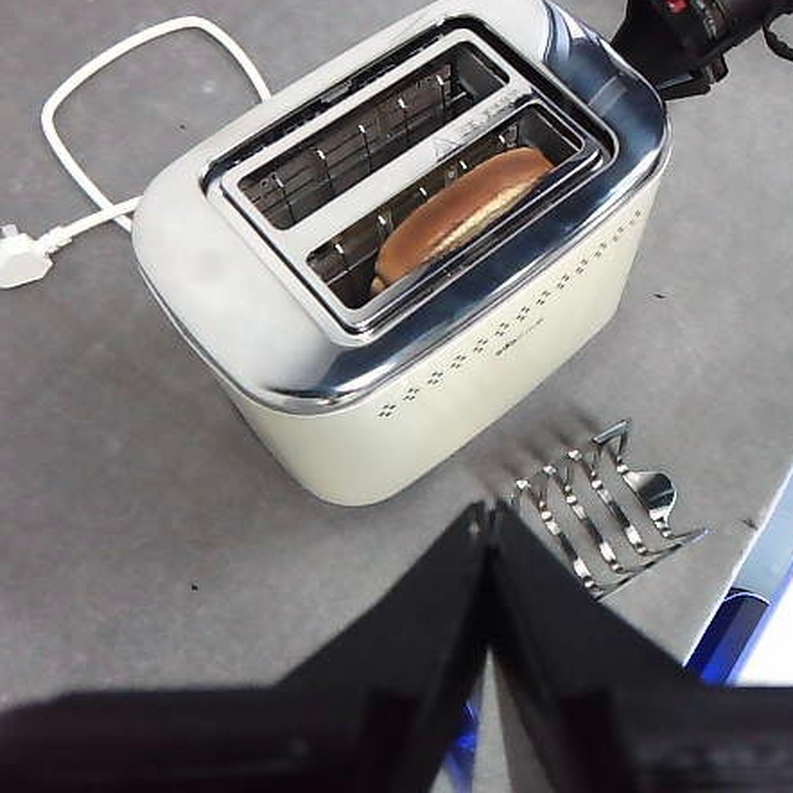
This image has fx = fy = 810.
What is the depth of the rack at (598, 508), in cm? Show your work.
True size ≈ 8.5 cm
Opposite edges: (561, 452), (643, 571)
Size in pixels = sqrt((643 - 561)^2 + (571 - 452)^2) = 145 px
Depth = focal length * true size / size in pixels = 810 * 8.5 / 145 = 47.5 cm
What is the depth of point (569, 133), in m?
0.393
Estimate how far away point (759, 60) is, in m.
0.648
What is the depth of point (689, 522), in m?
0.496
